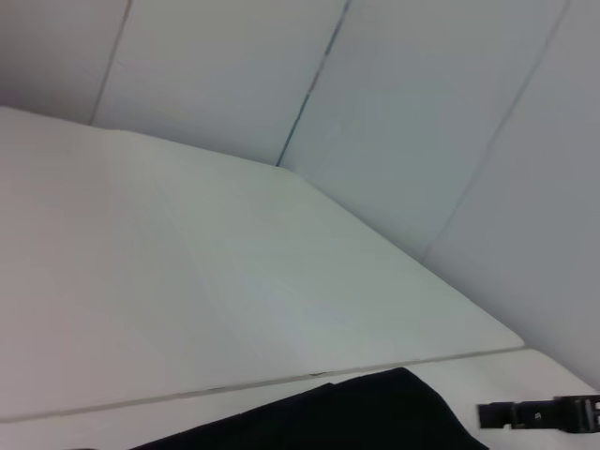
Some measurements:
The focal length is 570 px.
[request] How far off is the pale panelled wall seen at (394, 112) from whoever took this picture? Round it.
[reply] Depth: 1.02 meters.
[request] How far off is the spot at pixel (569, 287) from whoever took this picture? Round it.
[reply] Depth: 0.83 meters.
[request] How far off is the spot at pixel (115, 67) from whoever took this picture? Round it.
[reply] Depth: 0.88 meters.
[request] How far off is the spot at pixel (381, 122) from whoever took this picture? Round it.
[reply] Depth: 1.04 meters.
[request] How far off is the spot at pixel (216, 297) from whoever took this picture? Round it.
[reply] Depth: 0.53 meters.
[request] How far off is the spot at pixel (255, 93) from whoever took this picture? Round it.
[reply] Depth: 1.06 meters.
